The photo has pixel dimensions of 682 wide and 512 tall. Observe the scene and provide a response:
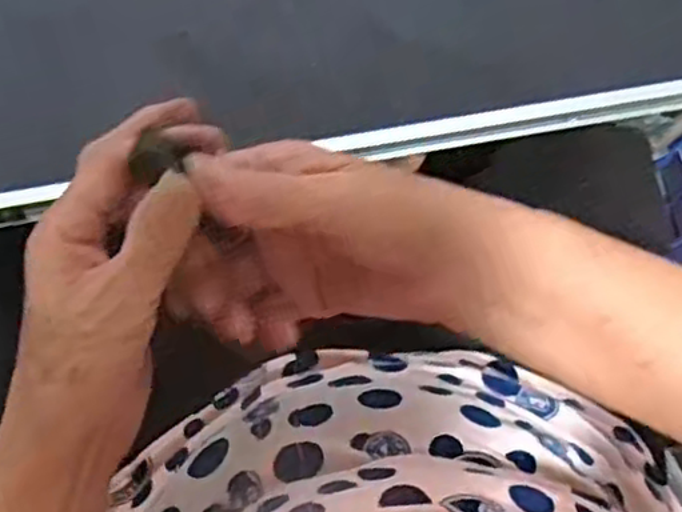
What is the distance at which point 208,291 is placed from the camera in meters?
0.316

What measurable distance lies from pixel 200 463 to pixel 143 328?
0.317ft

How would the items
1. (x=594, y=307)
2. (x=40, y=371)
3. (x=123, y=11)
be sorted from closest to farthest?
1. (x=40, y=371)
2. (x=594, y=307)
3. (x=123, y=11)

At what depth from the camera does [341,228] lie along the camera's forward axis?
317 millimetres

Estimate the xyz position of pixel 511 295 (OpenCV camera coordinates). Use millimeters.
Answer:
(66, 16, 337)

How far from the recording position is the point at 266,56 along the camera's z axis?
1.703ft

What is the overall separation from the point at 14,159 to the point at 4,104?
0.037 meters

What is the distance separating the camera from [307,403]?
14.69 inches

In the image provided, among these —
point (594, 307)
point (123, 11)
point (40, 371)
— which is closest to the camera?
point (40, 371)

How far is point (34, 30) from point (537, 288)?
0.347 m

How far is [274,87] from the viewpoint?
51.3 cm

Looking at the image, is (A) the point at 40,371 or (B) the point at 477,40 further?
(B) the point at 477,40

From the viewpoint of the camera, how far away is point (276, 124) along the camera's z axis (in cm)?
50.0

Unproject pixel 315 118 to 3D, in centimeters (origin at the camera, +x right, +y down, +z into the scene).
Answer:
(-1.7, -8.2, 50.7)

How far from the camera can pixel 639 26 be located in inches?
21.42

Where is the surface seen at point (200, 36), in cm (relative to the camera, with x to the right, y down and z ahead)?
(-8.8, -13.5, 51.8)

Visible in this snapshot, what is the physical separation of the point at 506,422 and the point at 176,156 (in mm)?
191

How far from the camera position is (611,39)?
0.544 metres

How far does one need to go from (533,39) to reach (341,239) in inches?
11.14

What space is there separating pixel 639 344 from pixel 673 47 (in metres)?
0.275

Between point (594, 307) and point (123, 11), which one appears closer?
point (594, 307)

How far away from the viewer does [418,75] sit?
1.742 ft
